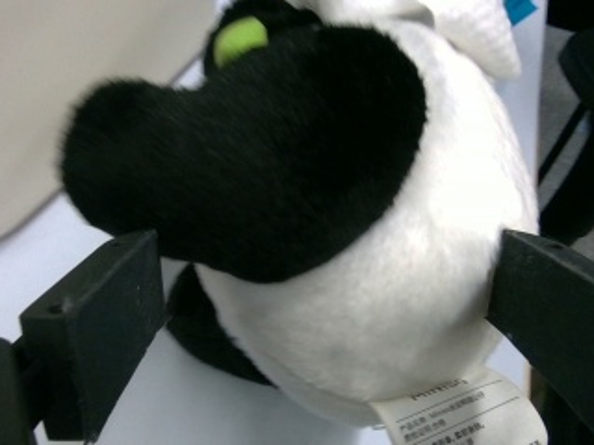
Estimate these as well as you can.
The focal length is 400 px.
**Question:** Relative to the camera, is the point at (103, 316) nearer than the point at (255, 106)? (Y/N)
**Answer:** Y

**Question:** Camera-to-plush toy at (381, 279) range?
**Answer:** 105 millimetres

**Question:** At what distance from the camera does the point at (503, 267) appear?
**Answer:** 94 millimetres

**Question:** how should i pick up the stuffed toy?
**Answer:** squeeze gently around its soft body

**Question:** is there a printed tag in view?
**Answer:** yes, there's a white tag with printed text near the bottom.

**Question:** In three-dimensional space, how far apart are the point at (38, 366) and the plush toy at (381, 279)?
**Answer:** 76 millimetres

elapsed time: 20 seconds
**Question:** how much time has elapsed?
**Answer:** 20 seconds have elapsed.

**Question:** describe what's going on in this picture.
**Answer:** a black and white plush toy fills most of the view, sitting between two dark gripper fingers. it has a white tag with printed text, and there's a pale surface underneath. part of a beige object shows at the upper left.

